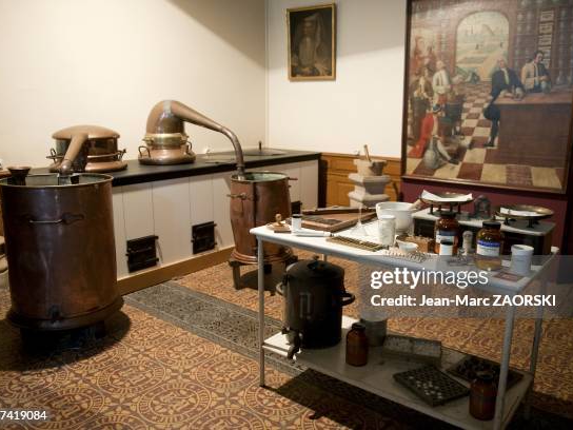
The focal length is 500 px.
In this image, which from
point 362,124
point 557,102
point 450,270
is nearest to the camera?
point 450,270

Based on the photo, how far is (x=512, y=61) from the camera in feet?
12.6

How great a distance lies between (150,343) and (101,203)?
0.90m

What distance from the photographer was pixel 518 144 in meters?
3.93

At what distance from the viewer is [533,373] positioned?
2.28 m

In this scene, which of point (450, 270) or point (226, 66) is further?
point (226, 66)

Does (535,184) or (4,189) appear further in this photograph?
(535,184)

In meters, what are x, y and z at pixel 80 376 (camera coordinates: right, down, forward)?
(-1.11, 0.87, 2.70)

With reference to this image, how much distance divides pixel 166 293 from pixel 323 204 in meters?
2.34

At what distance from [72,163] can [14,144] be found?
1279 millimetres

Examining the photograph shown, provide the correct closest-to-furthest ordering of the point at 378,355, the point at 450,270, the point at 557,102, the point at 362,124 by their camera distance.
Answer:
the point at 450,270, the point at 378,355, the point at 557,102, the point at 362,124

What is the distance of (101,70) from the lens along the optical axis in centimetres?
433

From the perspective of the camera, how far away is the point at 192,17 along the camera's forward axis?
16.2 feet

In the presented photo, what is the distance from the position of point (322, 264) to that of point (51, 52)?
2.97m

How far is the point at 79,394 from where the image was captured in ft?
8.29

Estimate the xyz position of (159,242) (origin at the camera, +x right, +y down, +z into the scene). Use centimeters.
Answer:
(-101, 22, 397)

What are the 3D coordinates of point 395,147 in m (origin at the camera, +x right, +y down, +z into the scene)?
(1.08, -0.67, 4.88)

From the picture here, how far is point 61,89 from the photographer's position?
4107 millimetres

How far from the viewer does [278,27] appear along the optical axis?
5618mm

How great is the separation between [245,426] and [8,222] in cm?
172

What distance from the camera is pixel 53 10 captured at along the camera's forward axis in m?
3.96

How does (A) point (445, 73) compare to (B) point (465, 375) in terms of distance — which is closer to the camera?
(B) point (465, 375)

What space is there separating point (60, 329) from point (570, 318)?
130 inches
